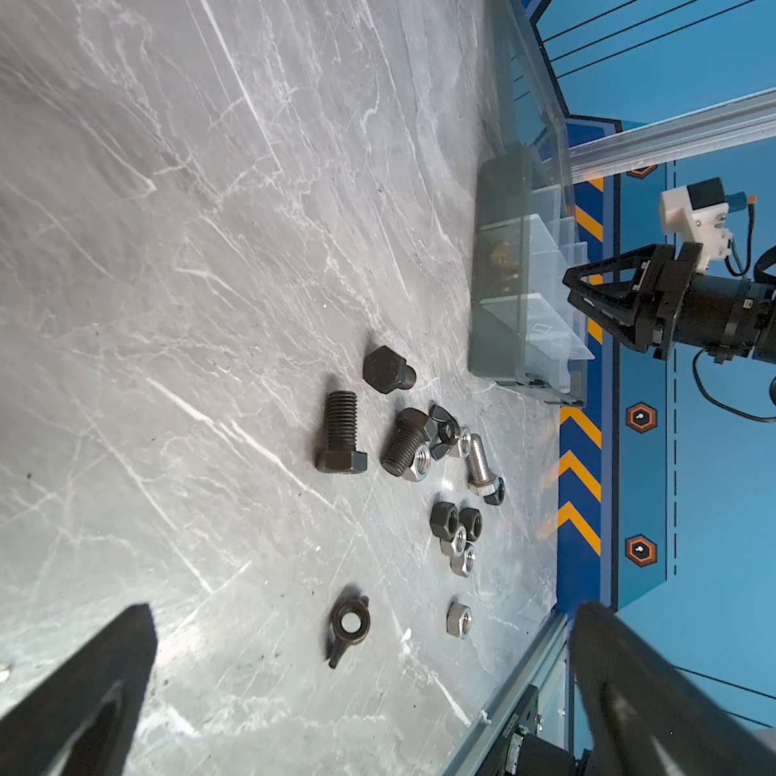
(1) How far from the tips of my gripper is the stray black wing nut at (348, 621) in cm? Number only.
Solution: 17.9
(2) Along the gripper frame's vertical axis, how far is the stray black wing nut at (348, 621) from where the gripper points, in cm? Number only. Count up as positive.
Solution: -14.4
